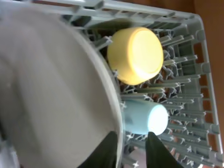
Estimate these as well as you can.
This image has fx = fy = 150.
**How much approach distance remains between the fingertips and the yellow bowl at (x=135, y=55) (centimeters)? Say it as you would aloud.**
nineteen centimetres

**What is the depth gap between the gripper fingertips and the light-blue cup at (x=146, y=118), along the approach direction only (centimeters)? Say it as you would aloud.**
fourteen centimetres

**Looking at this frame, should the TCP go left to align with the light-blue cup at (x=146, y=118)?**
nope

